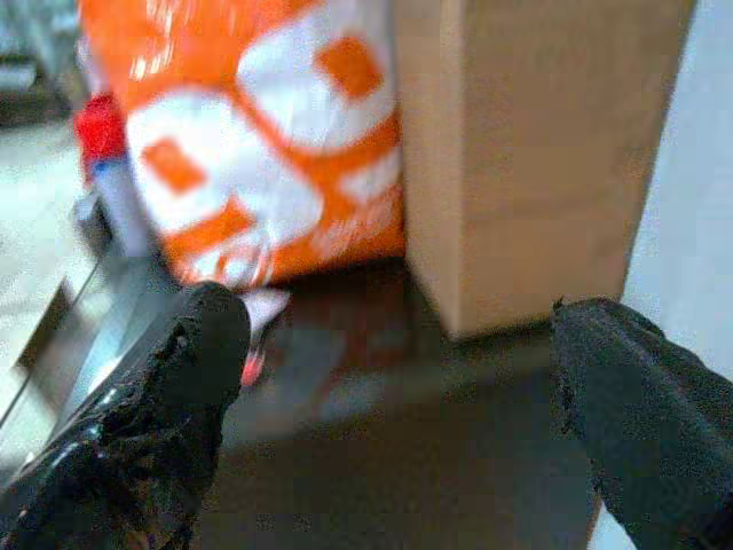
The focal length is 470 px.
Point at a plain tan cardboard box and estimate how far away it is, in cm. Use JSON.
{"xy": [538, 149], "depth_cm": 34.2}
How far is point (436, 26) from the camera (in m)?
0.322
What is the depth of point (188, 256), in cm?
50.8
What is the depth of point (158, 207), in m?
0.490
